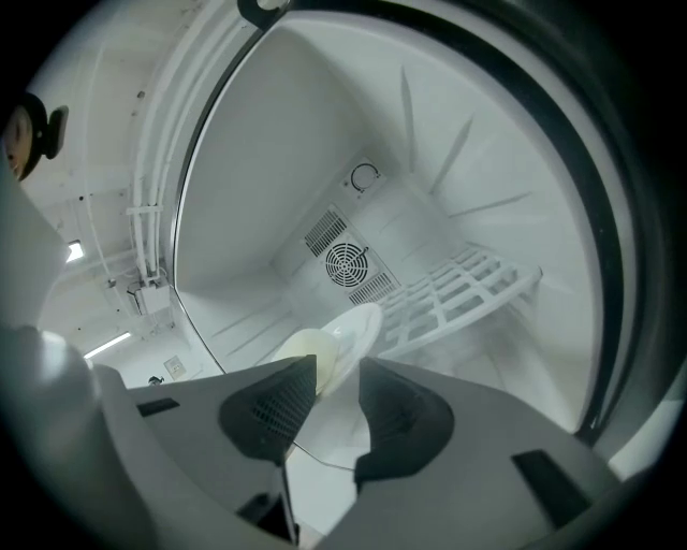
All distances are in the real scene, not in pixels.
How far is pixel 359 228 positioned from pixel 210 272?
268 millimetres

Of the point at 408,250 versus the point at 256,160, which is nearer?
the point at 256,160

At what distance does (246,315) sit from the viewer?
0.279 m

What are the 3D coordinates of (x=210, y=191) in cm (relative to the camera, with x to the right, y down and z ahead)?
(-13.6, -9.1, 13.2)

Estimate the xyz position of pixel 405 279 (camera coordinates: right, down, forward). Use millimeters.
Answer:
(108, 4, 257)

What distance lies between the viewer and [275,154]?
14.6 centimetres

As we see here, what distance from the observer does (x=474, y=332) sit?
0.222 metres

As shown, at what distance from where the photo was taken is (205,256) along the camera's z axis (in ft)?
0.664

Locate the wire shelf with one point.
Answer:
[461, 289]

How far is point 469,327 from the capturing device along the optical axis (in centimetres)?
22.9

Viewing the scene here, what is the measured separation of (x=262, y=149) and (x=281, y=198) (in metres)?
0.090

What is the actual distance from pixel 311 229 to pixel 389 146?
0.191 meters

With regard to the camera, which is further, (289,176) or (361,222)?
(361,222)

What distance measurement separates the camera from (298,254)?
0.331m

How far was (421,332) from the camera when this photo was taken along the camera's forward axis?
111 millimetres

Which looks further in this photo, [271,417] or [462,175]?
[462,175]

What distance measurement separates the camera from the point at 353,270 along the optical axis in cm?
28.0

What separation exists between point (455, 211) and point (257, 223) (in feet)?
0.886
